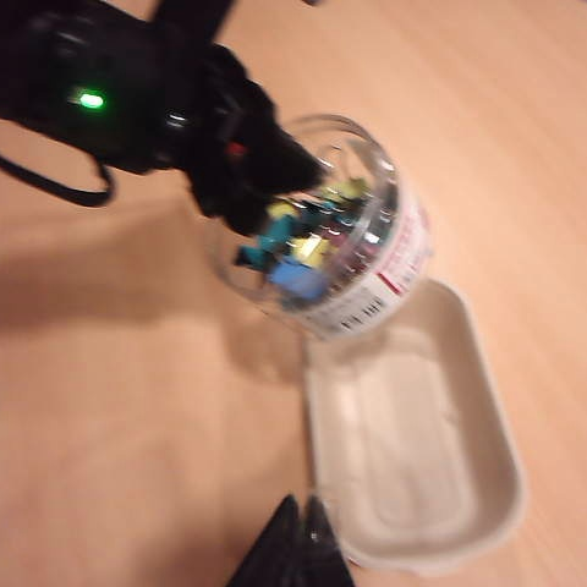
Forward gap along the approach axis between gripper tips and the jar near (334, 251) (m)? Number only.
0.175
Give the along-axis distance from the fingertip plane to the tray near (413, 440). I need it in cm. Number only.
20.3
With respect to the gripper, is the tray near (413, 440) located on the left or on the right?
right
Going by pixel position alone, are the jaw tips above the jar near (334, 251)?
no
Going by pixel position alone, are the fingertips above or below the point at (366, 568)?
above
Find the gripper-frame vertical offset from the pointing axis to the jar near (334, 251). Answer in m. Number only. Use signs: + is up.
-0.041
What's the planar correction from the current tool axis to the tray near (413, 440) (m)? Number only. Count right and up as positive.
[0.049, -0.197]
